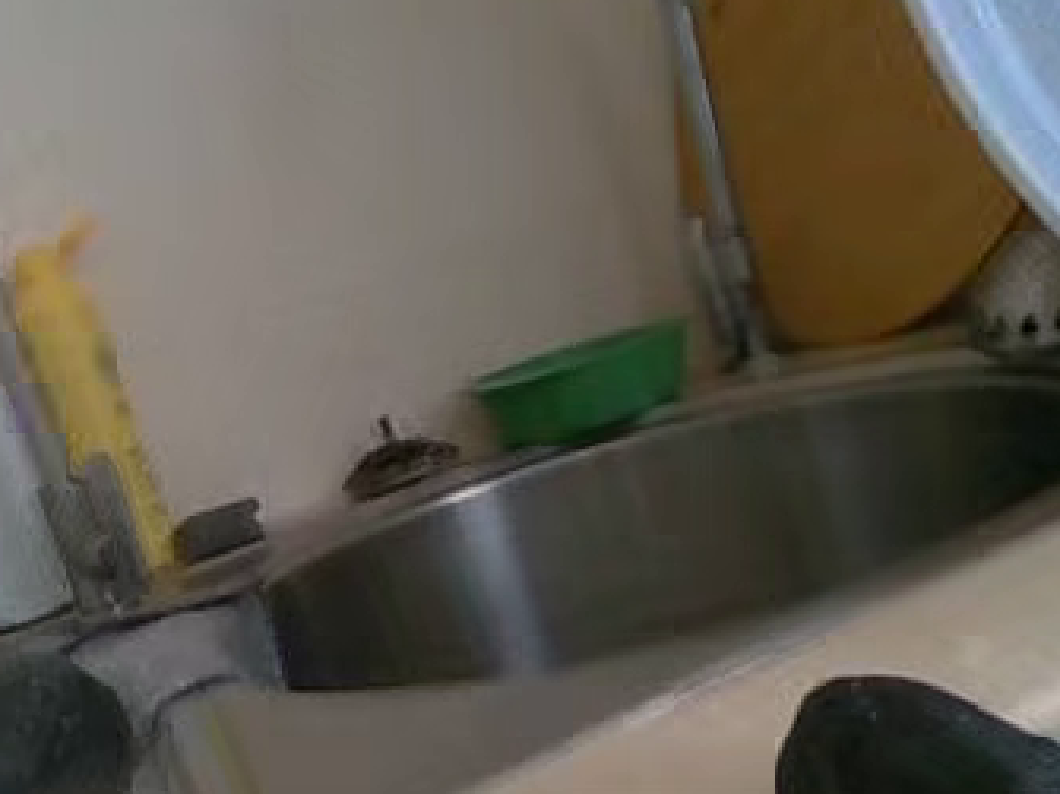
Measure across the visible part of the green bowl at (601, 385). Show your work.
True span ≈ 12.2 cm
Edge pixels: (491, 422), (686, 357)
Span in pixels = √((686 − 491)² + (422 − 357)²) = 206 px
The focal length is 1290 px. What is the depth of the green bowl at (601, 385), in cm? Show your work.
Distance = focal length × true span ÷ span in pixels = 1290 × 12.2 ÷ 206 = 76.4 cm
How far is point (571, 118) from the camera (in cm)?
85.4
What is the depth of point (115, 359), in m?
0.755
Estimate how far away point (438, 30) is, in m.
0.823
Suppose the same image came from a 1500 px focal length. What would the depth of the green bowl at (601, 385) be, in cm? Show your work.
Distance = focal length × true span ÷ span in pixels = 1500 × 12.2 ÷ 206 = 88.8 cm
